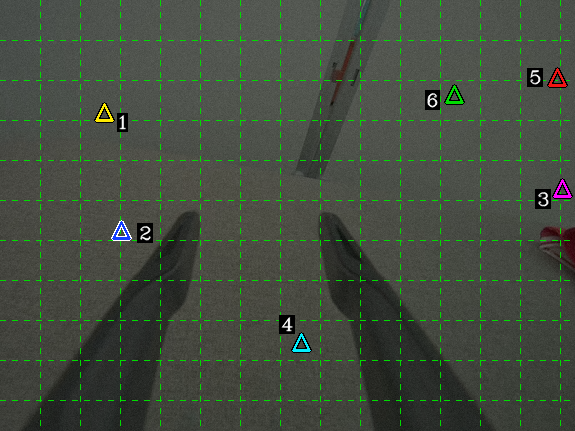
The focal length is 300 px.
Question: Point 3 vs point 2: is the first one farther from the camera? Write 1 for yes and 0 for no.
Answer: 1

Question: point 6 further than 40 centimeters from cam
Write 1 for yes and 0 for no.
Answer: 1

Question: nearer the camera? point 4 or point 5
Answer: point 4

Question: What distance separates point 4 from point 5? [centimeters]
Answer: 88.2 centimeters

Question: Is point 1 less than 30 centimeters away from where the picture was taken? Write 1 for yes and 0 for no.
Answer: 0

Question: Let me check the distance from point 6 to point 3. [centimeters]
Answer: 48.0 centimeters

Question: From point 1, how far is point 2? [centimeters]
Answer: 53.4 centimeters

